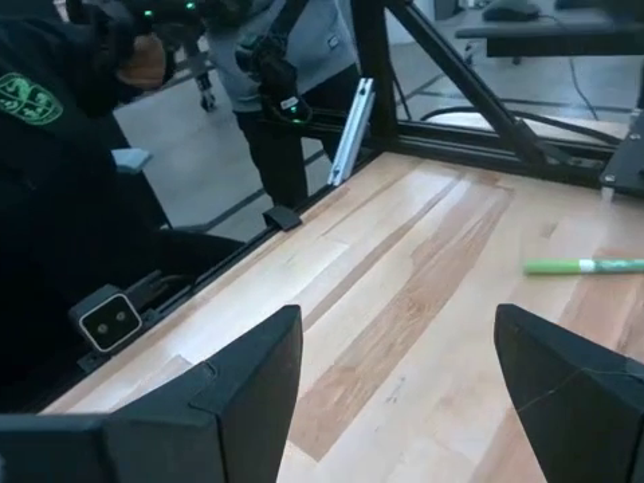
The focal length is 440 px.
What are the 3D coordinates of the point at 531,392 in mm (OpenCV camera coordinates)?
(42, 30, 84)

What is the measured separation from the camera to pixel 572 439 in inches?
2.78

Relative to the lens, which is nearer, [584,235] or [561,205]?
[584,235]

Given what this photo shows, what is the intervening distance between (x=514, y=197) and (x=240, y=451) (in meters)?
0.480

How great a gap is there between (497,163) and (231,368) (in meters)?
0.525

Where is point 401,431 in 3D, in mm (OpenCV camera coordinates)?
(55, 130, 294)

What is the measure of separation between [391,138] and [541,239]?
28.2 cm

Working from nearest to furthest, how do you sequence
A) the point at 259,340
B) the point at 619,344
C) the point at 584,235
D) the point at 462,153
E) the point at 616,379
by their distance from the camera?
the point at 616,379
the point at 259,340
the point at 619,344
the point at 584,235
the point at 462,153

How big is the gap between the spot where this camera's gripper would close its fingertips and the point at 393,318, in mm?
277

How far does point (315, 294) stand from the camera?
426 millimetres

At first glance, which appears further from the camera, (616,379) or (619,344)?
(619,344)

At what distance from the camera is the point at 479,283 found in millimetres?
387

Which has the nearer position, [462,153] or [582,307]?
[582,307]

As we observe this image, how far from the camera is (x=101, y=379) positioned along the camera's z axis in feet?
1.317

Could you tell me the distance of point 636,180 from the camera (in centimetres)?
41.6

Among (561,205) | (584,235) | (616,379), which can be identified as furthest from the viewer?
(561,205)

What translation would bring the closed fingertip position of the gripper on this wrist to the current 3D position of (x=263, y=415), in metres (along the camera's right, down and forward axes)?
(-0.029, 0.011, -0.031)

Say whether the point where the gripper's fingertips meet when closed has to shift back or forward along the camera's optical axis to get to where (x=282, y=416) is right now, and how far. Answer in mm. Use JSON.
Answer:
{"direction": "back", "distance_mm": 21}

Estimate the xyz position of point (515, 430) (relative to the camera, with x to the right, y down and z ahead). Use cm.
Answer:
(12.8, 12.4, 27.5)

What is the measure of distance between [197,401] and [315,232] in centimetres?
45.0

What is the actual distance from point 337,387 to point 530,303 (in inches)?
6.93

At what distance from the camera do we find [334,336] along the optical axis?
0.378 meters

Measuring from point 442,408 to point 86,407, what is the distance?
293 mm

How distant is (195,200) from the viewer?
2.590m

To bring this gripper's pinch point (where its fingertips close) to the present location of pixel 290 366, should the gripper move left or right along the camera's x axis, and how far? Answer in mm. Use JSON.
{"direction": "left", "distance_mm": 26}

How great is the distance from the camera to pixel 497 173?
0.529m

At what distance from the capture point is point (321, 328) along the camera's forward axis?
38.9 cm
